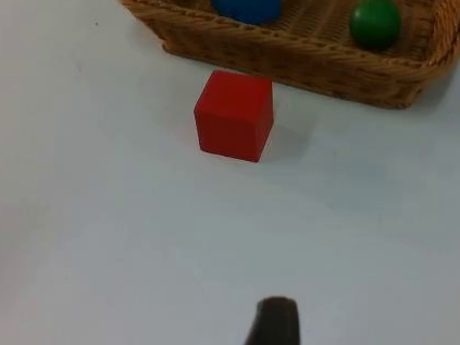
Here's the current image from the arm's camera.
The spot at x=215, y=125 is 3.6 cm above the table.
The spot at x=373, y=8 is 5.3 cm above the table.
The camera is 39.2 cm above the table.
